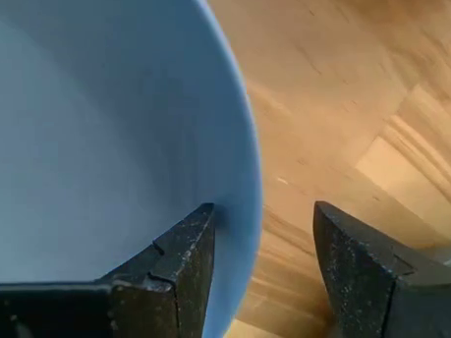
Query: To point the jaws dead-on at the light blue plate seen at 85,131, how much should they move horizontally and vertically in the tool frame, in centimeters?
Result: Left: 6.2 centimeters and up: 2.7 centimeters.
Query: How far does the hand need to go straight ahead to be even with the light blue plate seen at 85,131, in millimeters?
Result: 9 millimeters.
